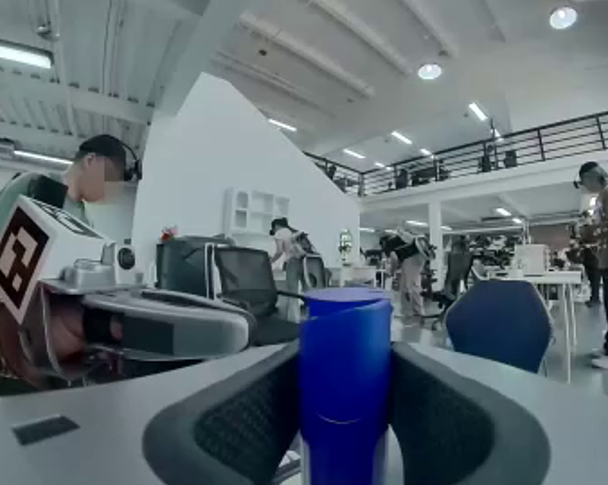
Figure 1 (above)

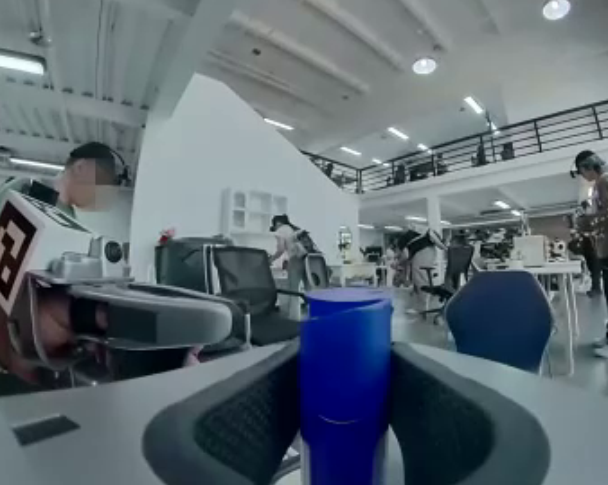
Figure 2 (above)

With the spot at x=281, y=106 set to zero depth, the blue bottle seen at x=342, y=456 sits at -6.41 meters.
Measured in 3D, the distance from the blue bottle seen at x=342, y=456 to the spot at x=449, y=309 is 1.20 meters.
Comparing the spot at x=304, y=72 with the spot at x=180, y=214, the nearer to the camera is the spot at x=180, y=214.
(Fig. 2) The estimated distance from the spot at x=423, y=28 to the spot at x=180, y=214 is 5.67 meters.
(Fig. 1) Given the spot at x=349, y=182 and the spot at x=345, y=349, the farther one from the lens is the spot at x=349, y=182.
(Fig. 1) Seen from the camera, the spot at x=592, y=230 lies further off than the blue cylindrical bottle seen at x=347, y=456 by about 1.28 meters.
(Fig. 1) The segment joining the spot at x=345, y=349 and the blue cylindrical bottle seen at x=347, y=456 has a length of 0.04 meters.
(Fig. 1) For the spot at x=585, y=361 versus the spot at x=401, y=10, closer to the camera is the spot at x=585, y=361.
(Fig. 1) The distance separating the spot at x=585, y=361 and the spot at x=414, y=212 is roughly 4.91 meters.
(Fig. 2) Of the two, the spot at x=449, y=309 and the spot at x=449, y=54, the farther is the spot at x=449, y=54.
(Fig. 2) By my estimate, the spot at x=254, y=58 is 5.39 meters from the camera.
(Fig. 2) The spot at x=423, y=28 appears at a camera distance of 4.16 meters.
